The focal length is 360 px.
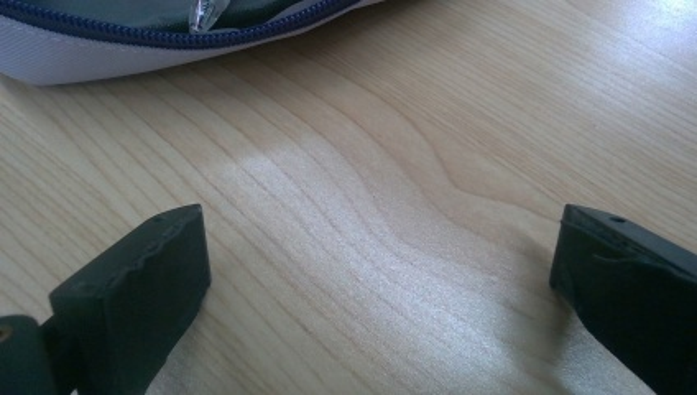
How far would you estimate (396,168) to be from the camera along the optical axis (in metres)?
0.11

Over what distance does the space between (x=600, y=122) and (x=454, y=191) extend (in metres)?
0.06

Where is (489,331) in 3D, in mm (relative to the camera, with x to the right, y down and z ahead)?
(36, 34, 90)

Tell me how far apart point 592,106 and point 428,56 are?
60 millimetres

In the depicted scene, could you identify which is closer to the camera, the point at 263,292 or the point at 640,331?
the point at 640,331

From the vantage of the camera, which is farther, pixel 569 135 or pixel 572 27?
pixel 572 27

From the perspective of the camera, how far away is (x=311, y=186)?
0.11 m

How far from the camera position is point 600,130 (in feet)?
0.39

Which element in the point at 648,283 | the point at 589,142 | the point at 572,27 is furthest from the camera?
the point at 572,27

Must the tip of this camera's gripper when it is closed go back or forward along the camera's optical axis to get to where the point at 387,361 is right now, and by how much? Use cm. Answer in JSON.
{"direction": "back", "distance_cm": 2.5}

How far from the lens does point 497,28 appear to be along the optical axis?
5.54 inches

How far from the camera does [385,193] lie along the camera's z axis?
4.24 inches

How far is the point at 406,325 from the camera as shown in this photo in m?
0.09

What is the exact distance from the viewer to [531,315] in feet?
0.30

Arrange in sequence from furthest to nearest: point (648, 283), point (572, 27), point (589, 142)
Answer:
point (572, 27)
point (589, 142)
point (648, 283)

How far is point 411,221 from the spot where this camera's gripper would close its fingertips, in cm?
1.3

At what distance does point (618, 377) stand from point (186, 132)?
0.14 metres

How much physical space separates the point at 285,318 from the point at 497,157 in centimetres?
8.0

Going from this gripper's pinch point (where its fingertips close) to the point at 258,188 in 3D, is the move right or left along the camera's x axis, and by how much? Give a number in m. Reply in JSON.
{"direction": "left", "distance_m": 0.036}

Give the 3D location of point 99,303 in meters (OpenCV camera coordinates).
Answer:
(-0.035, 0.015, 0.049)

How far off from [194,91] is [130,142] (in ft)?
0.09

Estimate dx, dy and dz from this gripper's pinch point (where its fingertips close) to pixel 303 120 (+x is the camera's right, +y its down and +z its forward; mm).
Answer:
(-24, -32, 8)

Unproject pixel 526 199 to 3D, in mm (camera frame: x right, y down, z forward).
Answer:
(54, 1, 107)

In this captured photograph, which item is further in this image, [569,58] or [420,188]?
[569,58]

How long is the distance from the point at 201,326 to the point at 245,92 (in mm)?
78

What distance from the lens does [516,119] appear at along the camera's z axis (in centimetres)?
12.0

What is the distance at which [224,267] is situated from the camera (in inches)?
3.84
